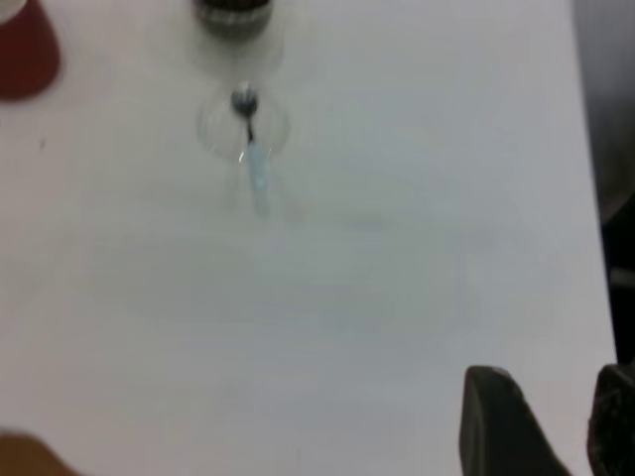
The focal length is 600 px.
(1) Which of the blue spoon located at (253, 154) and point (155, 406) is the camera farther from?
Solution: blue spoon located at (253, 154)
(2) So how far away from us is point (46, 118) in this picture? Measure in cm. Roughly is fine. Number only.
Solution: 55
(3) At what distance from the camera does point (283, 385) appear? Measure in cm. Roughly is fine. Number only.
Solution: 46
